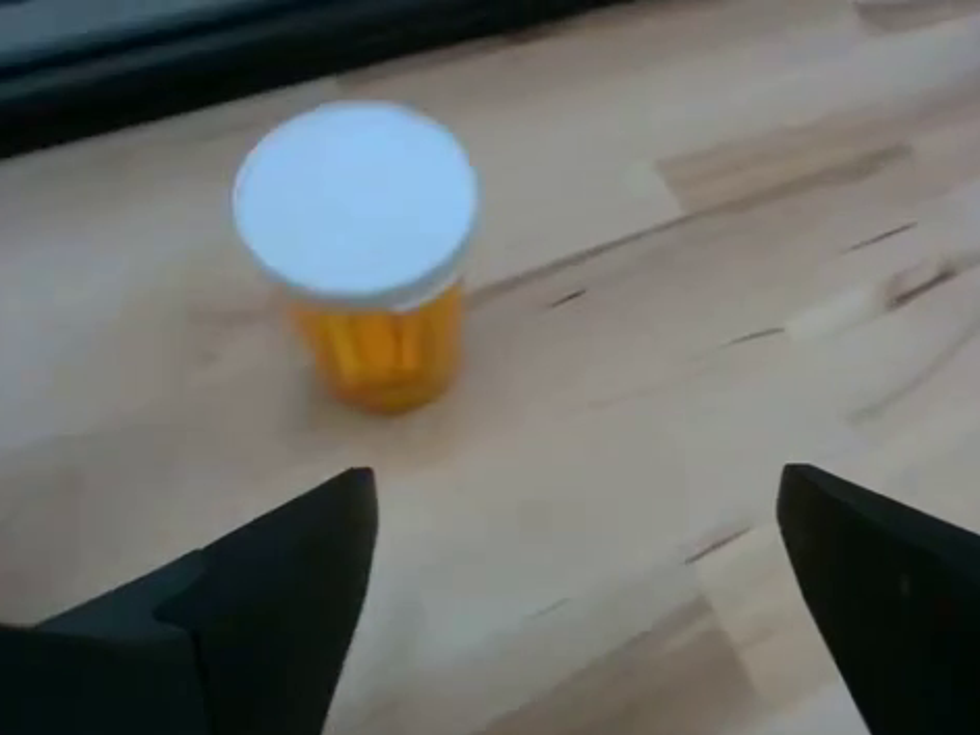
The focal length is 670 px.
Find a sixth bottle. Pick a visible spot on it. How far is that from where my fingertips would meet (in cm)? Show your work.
Where the fingertips would meet: at (586, 498), depth ≈ 11.0 cm
Sixth bottle: at (360, 248), depth ≈ 12.1 cm
Ahead = object depth − fingertip depth = 12.1 − 11.0 = 1.1 cm
Right of the fingertips ≈ -4.0 cm
Down from the fingertips ≈ -4.3 cm
Total distance = √(ahead² + right² + down²) = √(1.1² + (-4.0)² + (-4.3)²) = 6.0 cm
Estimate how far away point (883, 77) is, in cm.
25.0
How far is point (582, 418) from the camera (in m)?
0.182
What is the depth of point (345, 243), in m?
0.121
